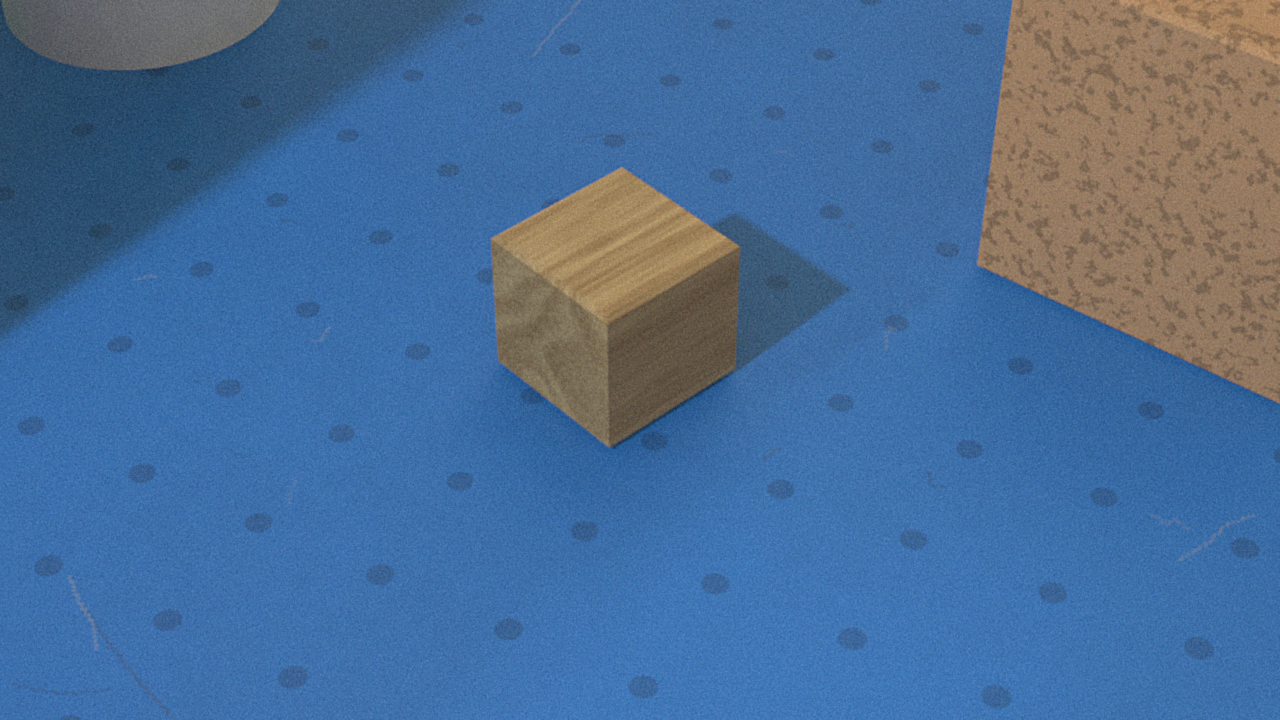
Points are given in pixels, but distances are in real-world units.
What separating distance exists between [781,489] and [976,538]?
0.03m

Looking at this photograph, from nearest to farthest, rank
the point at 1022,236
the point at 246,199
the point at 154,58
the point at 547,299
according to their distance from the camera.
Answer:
1. the point at 547,299
2. the point at 1022,236
3. the point at 246,199
4. the point at 154,58

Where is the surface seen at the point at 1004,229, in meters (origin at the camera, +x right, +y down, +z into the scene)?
(0.057, -0.021, 0.340)

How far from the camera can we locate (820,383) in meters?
0.33

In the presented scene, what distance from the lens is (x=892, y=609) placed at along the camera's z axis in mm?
294

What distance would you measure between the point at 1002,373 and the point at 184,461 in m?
0.12

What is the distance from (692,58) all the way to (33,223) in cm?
12.0

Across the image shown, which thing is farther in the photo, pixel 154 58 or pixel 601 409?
pixel 154 58

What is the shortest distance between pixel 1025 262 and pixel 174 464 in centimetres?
13.5

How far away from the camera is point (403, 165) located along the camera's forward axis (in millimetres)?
369

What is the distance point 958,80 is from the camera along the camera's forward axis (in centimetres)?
38.7

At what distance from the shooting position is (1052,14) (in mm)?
311

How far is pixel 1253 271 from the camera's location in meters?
0.31

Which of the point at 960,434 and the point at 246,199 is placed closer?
the point at 960,434

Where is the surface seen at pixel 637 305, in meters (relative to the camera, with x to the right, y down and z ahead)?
(0.000, -0.008, 0.303)

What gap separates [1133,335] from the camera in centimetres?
33.5

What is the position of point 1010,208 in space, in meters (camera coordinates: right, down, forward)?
(0.058, -0.024, 0.336)

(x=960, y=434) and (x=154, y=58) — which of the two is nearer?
(x=960, y=434)

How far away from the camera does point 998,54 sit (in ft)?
1.29

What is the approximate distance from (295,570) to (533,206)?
0.286 ft

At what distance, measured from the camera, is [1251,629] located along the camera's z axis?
0.957ft

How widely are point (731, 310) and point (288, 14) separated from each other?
0.13m

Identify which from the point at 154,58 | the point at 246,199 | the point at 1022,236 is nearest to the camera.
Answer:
the point at 1022,236
